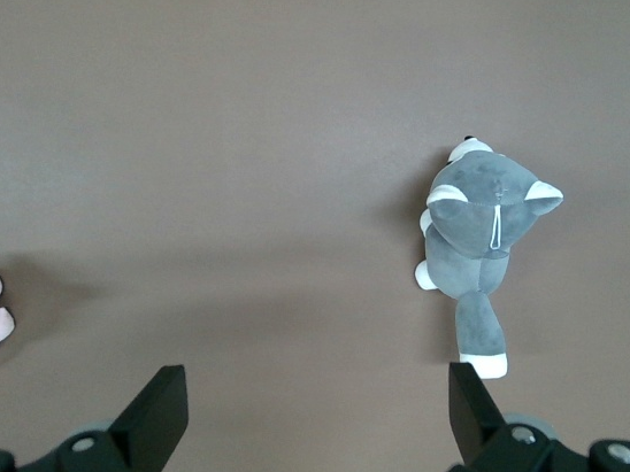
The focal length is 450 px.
fingertips to the toy @ (484, 201) along approach axis: 11.4 in
the toy @ (484, 201) left-right relation to gripper: Right
gripper-frame up/down to the toy @ (484, 201): Up: 1.3 in
